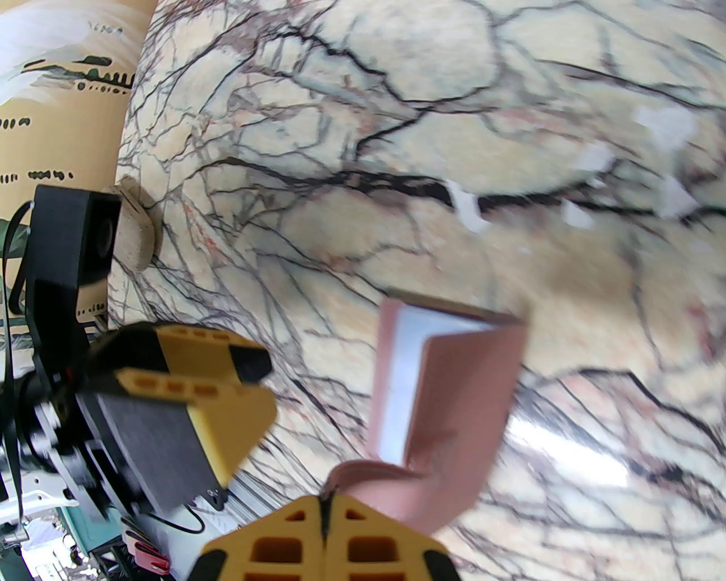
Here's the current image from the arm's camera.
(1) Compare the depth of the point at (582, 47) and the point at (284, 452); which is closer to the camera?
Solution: the point at (582, 47)
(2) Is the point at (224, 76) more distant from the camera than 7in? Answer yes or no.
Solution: yes
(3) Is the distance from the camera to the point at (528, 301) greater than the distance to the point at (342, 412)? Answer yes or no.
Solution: no
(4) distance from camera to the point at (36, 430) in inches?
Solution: 5.1in
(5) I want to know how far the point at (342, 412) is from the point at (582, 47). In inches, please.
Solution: 10.2in
